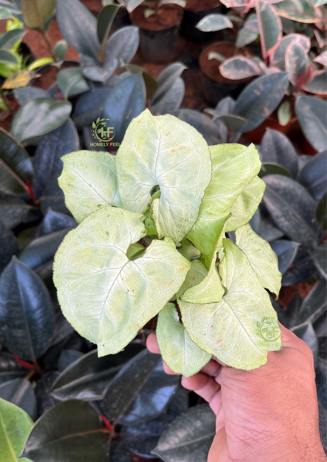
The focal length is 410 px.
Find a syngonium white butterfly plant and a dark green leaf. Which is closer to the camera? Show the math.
Syngonium white butterfly plant: pixel (168, 248), depth ≈ 28.6 cm
Dark green leaf: pixel (90, 374), depth ≈ 49.1 cm
Comparison: 28.6 < 49.1
Closer to the camera: syngonium white butterfly plant
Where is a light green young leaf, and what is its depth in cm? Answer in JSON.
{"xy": [114, 277], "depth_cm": 28.9}
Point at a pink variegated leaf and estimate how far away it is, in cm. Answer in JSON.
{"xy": [239, 68], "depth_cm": 78.8}
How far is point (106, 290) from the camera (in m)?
0.29
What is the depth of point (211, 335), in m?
0.31
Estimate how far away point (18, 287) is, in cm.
46.3
